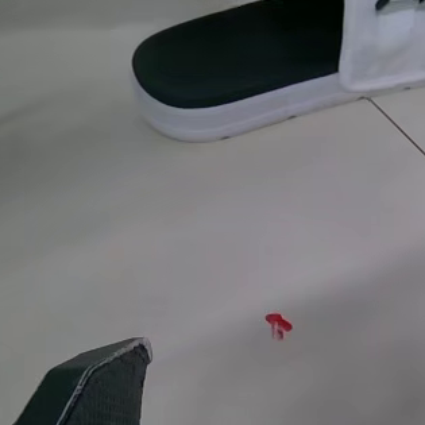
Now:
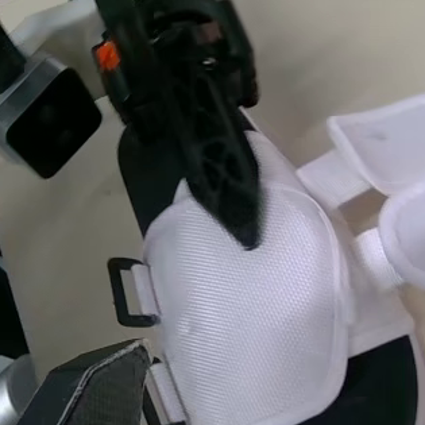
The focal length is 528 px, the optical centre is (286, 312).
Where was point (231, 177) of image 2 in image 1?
moved
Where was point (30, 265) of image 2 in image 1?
out of view
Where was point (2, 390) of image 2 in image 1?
out of view
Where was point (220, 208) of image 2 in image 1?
moved
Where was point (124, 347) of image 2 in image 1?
on the gripper
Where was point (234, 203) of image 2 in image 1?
moved
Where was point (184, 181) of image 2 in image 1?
moved
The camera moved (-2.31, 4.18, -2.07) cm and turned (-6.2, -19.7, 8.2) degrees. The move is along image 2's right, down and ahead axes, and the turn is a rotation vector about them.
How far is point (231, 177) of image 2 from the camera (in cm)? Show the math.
Same point in image 1: it moved, so can't triangulate
Estimated depth ≈ 19.2 cm
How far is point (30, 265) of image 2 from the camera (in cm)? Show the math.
Same point in image 1: out of view, so can't triangulate
Estimated depth ≈ 32.5 cm
